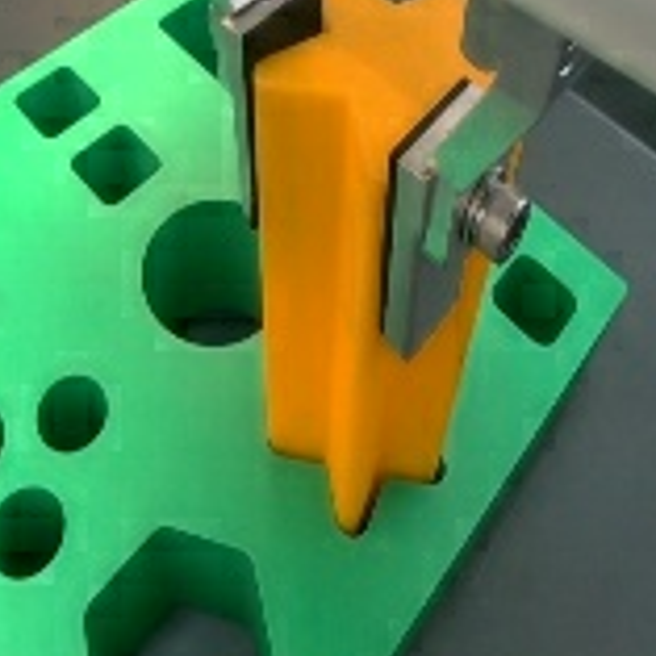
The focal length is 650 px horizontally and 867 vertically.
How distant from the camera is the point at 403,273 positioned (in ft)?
0.431

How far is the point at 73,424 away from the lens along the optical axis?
224 millimetres

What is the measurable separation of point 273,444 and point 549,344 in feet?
0.411

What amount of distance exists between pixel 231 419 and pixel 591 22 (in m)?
0.154

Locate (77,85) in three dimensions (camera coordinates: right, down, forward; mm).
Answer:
(-110, -79, 287)

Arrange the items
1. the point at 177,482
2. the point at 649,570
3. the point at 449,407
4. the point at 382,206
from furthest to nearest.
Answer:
the point at 649,570, the point at 177,482, the point at 449,407, the point at 382,206

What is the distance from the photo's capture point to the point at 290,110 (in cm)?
13.6

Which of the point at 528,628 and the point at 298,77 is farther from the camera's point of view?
the point at 528,628

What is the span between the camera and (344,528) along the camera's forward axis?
199 millimetres

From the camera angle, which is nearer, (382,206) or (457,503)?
(382,206)

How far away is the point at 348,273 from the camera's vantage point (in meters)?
0.149

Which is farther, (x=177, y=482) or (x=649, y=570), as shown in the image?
(x=649, y=570)

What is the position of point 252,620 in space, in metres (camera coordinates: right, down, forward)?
(-0.026, 0.077, 0.222)

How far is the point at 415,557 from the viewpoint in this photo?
19.8 centimetres

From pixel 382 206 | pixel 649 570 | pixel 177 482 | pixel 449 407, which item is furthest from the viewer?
pixel 649 570

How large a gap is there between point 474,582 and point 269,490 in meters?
0.092

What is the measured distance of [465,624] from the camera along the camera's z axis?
0.781 ft

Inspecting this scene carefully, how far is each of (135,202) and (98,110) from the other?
0.044 metres

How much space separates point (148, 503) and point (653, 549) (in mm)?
199

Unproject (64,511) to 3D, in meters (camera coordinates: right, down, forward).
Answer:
(-0.080, 0.042, 0.193)

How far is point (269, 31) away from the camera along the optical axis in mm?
137

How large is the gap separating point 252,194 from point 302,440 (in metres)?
0.067

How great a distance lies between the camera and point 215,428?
21.1 cm
